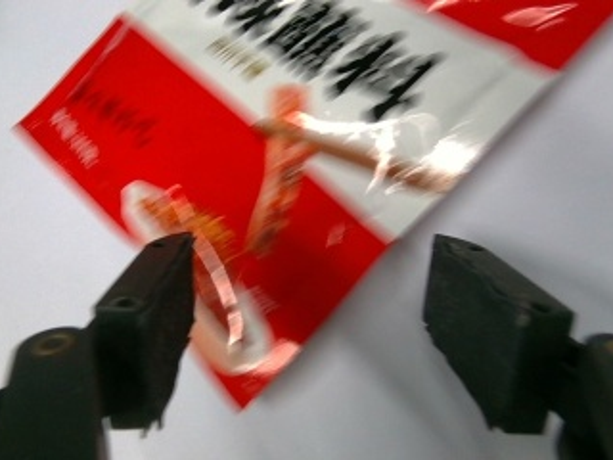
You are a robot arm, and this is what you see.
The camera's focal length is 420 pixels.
Input: From where the camera is, is pixel [332, 309] the more distant one compared to pixel [202, 46]? (Y/N)
Output: N.
Input: From where the camera is, is pixel [10, 267] the more distant one compared to pixel [320, 211]? (Y/N)
Output: Y.
Input: From where the camera is, is pixel [43, 294] the more distant one compared to pixel [378, 229]? (Y/N)
Output: Y.
Input: Find the depth of pixel [317, 150]. [cm] Round it. Just the number.
Output: 13
